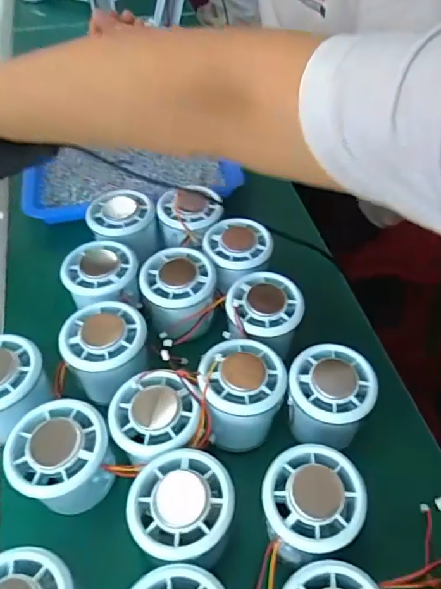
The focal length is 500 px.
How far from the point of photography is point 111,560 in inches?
12.66

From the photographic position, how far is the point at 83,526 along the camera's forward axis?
1.092ft

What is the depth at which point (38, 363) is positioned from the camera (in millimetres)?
347

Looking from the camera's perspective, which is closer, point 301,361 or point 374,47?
point 374,47

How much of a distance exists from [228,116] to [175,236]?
0.156 metres

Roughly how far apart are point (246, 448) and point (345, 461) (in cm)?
7.9

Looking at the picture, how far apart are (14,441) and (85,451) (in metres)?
0.043

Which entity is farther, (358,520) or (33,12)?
(33,12)

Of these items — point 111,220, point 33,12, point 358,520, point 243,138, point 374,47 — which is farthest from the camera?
point 33,12

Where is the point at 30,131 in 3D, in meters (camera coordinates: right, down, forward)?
(-0.132, -0.115, 0.359)

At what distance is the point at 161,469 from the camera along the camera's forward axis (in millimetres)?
293

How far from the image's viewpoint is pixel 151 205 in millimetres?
443

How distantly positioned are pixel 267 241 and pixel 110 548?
0.799 ft

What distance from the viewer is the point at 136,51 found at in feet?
0.950

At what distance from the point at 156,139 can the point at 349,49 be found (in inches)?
5.79

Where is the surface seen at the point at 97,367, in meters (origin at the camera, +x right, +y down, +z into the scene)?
(-0.080, 0.048, 0.340)

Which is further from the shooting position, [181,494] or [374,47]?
[181,494]

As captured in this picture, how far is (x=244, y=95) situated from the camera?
285 millimetres

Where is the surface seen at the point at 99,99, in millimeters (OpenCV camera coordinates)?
(-76, -124, 320)

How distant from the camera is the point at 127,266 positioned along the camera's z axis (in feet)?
1.316

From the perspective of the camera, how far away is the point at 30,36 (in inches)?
33.16

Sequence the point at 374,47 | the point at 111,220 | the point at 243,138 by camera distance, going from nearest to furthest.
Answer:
the point at 374,47 < the point at 243,138 < the point at 111,220

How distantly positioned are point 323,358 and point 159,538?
0.146 meters
